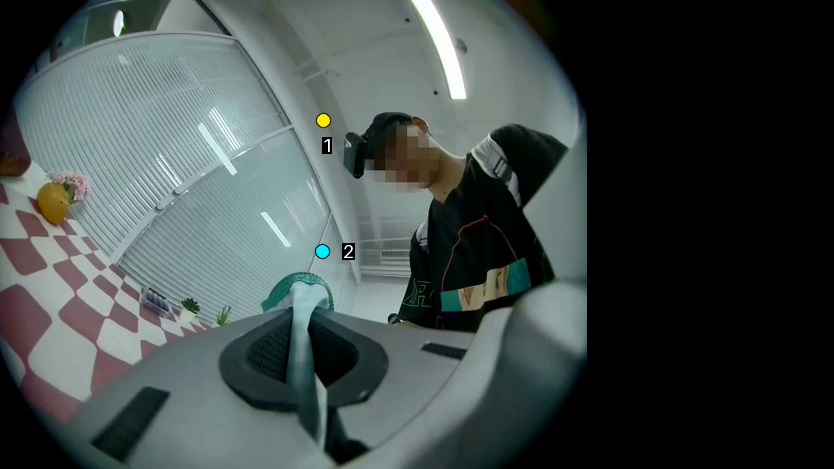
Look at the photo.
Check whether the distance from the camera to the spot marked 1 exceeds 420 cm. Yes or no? no
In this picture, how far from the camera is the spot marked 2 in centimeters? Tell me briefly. Approximately 150 cm.
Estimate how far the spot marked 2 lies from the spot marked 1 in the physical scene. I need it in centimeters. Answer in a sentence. That's roughly 195 cm.
